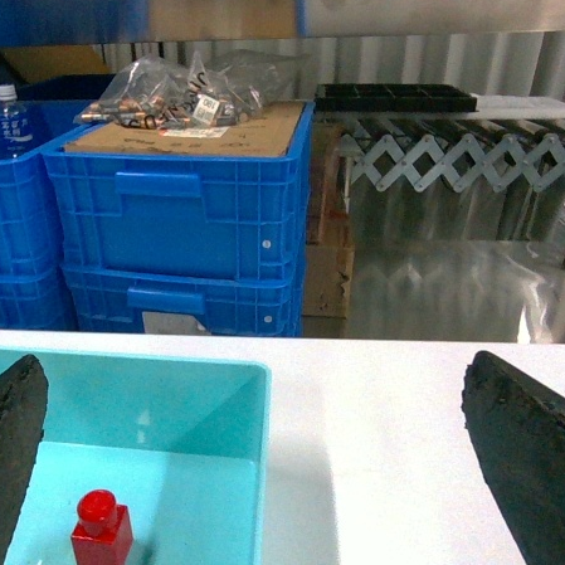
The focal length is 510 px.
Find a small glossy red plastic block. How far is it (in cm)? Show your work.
Pixel: (102, 532)
Endpoints: (76, 527), (130, 527)
Size in pixels = 130 - 76 = 54 px
Actual size ≈ 3.6 cm
Distance from the camera = focal length × actual size / size in pixels = 510 × 3.6 / 54 = 34.0 cm
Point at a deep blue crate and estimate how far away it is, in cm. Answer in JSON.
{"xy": [218, 218], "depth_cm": 60.5}
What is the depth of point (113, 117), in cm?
78.5
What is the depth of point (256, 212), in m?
0.59
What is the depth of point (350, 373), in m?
0.54
